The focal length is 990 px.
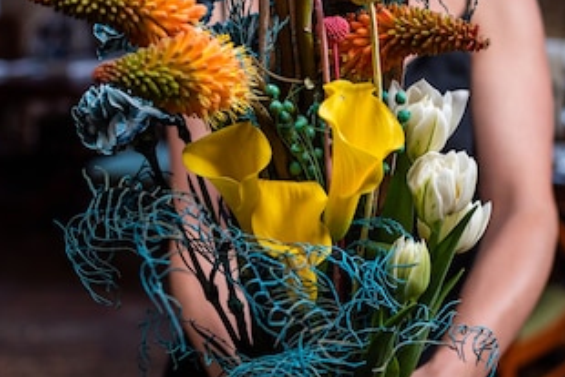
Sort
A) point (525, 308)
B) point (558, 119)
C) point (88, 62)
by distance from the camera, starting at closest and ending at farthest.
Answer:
point (525, 308) < point (558, 119) < point (88, 62)

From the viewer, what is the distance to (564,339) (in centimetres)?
297

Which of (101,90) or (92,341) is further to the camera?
(92,341)

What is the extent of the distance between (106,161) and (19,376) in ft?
4.27

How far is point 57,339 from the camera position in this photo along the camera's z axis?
13.0ft

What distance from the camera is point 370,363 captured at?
80 cm

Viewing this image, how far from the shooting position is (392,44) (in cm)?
75

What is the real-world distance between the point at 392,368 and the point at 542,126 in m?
0.55

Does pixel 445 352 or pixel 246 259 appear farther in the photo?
pixel 445 352

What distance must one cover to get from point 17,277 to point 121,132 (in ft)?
13.8

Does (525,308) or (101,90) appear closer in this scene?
(101,90)

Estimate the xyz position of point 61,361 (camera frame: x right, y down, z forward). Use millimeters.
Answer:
(-829, 649, 3750)

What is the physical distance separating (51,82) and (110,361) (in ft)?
5.82

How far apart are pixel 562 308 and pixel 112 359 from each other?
1743mm

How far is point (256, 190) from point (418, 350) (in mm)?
218

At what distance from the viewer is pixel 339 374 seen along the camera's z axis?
2.65 feet

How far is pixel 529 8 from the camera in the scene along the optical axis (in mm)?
1278

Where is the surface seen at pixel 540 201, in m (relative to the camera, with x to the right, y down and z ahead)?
(0.32, 0.02, 1.23)

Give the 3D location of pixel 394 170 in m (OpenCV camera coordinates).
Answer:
(0.09, -0.01, 0.81)

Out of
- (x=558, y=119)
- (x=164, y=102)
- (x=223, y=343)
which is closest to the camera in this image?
(x=164, y=102)

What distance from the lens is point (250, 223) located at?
0.76 m

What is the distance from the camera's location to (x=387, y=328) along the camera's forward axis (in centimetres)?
77

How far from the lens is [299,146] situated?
0.76m
